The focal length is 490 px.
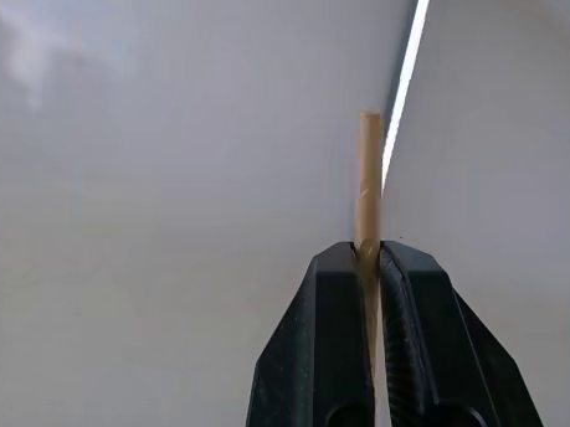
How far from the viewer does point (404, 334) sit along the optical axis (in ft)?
0.231

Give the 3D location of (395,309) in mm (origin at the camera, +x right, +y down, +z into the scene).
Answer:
(18, 15, 77)

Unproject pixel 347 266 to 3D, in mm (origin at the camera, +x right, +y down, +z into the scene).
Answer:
(10, 9, 81)

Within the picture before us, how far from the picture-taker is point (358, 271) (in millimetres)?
80

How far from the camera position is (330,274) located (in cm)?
7.7

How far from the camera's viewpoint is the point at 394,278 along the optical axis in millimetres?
82

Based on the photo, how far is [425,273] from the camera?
0.255 feet

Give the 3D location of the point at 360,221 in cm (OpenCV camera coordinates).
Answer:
(1.6, 0.2, 10.1)

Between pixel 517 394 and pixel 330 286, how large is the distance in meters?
0.030

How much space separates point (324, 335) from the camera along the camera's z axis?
67mm

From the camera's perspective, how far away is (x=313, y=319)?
2.74 inches

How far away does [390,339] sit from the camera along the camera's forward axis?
0.077m

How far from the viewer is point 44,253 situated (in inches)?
20.93
